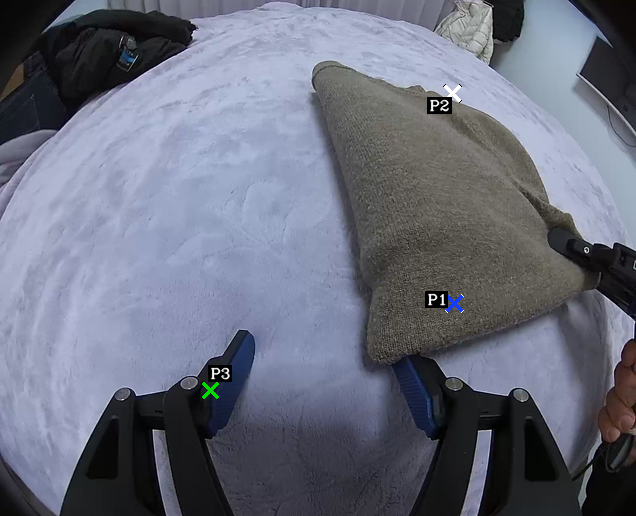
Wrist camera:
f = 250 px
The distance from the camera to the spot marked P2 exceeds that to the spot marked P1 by 17.0cm.
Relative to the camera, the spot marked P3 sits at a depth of 6.6cm.
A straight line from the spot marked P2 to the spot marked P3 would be 44.0cm long.
